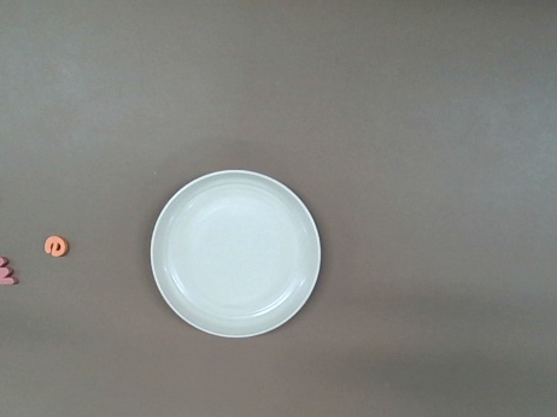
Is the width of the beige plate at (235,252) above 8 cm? yes
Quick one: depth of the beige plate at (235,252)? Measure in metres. roughly 0.563 m
